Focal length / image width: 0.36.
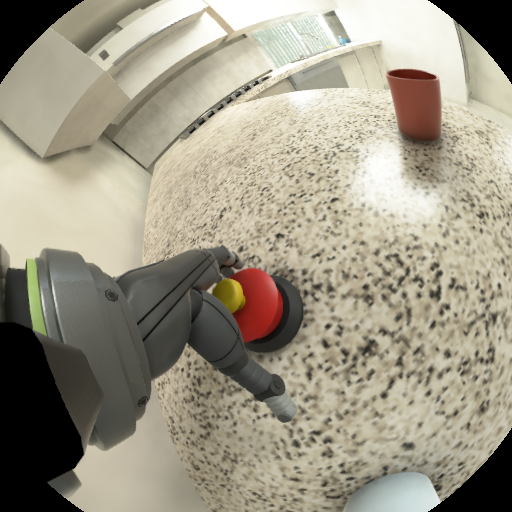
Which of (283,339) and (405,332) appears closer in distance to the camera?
(405,332)

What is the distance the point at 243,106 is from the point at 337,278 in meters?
1.038

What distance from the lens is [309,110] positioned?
0.352 metres

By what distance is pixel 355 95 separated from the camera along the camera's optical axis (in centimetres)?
29.0

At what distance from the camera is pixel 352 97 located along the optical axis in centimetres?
29.2

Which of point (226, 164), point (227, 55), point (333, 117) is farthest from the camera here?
point (227, 55)

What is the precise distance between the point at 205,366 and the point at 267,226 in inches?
7.51

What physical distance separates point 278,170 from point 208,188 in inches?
7.44

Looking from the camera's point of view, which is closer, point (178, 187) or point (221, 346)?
point (221, 346)

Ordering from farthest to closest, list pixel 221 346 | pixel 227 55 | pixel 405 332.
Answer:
1. pixel 227 55
2. pixel 405 332
3. pixel 221 346

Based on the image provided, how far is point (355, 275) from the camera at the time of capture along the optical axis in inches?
5.85

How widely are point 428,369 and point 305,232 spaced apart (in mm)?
182

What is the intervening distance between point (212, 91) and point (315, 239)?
2.448 m

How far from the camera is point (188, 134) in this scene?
1188 mm

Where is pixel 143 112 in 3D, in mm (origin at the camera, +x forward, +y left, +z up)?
(1369, 1261, 1608)

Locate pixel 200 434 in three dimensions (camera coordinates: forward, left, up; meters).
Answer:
(0.141, 0.066, -0.212)

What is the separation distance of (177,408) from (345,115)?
1.877 ft

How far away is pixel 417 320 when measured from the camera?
0.329ft

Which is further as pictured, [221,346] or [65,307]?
[221,346]

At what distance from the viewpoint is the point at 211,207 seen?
1.137 ft

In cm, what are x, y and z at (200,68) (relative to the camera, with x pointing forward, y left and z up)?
(129.7, 64.4, 217.6)

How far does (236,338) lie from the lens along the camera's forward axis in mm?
80

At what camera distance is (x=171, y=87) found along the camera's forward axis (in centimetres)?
132.5
